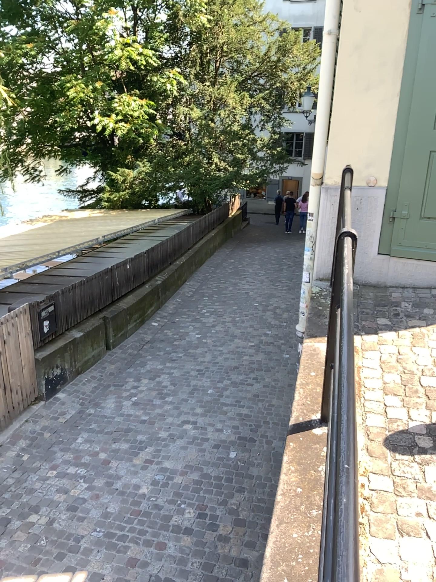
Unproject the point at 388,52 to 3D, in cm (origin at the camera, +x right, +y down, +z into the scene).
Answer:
(120, -168, 344)

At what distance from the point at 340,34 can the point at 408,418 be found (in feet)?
8.91

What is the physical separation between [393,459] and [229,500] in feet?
8.04

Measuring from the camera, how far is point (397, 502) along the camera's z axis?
1.90 meters

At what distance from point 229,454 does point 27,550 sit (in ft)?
6.47

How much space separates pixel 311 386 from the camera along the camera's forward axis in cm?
244

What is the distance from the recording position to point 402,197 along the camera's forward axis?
366 centimetres

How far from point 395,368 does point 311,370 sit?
0.58 metres

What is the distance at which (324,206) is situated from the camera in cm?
400

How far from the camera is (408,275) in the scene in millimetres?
3775

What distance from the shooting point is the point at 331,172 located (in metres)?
3.81

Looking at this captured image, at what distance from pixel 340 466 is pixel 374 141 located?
327 cm

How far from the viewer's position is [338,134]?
12.1 ft

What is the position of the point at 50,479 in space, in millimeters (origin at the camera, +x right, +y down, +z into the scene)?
(-1557, 1753, 4480)

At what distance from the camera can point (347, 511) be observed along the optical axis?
679mm

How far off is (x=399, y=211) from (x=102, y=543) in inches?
134

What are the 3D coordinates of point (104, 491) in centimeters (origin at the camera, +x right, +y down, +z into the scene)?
(-102, 179, 432)

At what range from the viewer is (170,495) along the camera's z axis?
4266mm
